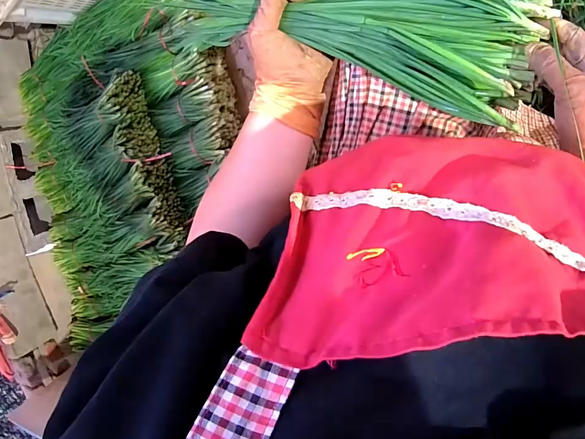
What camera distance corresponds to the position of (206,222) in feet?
1.084

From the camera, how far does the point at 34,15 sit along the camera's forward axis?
0.694 meters

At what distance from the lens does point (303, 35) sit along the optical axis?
30.0cm

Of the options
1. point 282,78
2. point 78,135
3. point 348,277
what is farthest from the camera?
point 78,135

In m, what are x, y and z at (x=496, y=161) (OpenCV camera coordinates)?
(0.105, -0.027, 0.173)

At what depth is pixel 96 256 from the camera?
0.977 meters

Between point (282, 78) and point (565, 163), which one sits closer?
point (565, 163)

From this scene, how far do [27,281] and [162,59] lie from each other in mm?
756

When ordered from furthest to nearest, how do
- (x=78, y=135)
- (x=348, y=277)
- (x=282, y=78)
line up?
(x=78, y=135)
(x=282, y=78)
(x=348, y=277)

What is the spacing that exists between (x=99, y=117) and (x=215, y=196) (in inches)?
25.54

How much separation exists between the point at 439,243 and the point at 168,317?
123mm

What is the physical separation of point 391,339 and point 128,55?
89.8 cm

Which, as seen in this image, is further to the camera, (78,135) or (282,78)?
(78,135)

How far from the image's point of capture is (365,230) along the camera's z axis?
0.566 feet

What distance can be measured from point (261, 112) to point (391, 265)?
8.53 inches

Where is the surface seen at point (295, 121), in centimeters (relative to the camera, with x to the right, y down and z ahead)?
(0.2, -8.6, 32.6)

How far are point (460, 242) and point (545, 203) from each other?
2.07 inches

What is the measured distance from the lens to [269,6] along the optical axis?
283 mm

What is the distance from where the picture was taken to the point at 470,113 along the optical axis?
0.879 ft

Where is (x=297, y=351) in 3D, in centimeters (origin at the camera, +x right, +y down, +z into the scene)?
(0.2, 5.3, 14.6)

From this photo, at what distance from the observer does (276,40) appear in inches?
11.64

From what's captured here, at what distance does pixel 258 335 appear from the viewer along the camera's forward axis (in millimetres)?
149
